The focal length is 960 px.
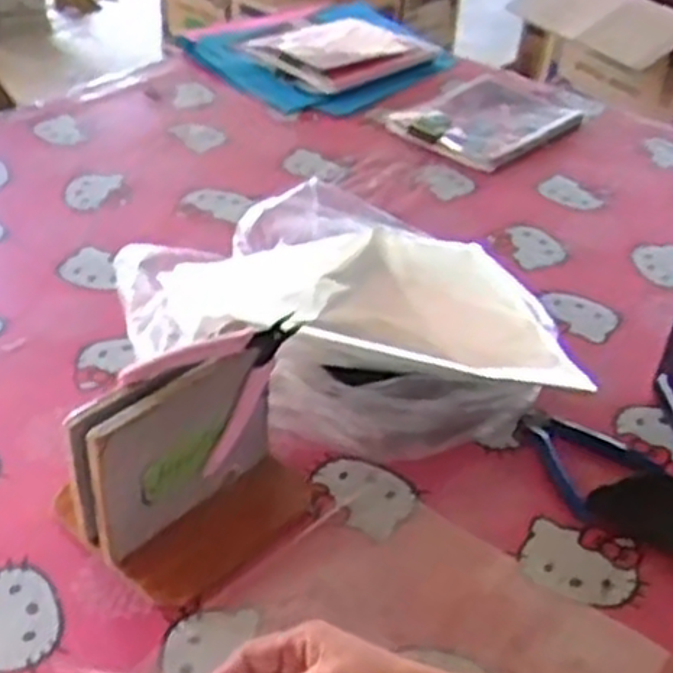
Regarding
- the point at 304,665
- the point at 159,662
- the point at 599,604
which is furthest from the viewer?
the point at 599,604

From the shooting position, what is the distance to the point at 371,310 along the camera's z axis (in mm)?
806

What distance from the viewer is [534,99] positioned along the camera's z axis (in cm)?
129.3

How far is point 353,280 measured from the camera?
0.827m

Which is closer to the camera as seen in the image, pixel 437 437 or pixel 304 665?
pixel 304 665

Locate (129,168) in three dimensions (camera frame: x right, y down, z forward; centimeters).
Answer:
(-23.3, -18.9, 107.8)

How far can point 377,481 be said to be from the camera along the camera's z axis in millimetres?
715

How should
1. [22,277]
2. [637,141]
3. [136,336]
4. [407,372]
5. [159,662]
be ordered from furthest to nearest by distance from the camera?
[637,141]
[22,277]
[136,336]
[407,372]
[159,662]

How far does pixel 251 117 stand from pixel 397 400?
0.592 meters

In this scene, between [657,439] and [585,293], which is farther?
[585,293]

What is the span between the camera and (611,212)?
3.437ft

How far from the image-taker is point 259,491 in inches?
28.34

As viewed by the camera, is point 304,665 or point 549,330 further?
point 549,330

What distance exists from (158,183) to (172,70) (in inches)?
12.25

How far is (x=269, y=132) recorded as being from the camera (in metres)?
1.196

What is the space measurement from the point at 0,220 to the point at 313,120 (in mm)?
426

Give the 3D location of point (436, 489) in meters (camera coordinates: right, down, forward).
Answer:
(0.073, 0.113, 0.709)

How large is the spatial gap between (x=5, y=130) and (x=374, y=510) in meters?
0.696

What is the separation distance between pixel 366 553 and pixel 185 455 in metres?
0.148

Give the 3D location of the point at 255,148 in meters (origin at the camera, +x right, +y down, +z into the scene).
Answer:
(-0.098, -0.226, 1.160)

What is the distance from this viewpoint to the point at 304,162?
1.107 metres

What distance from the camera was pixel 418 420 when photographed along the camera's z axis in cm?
73.4

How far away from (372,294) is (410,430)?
143mm
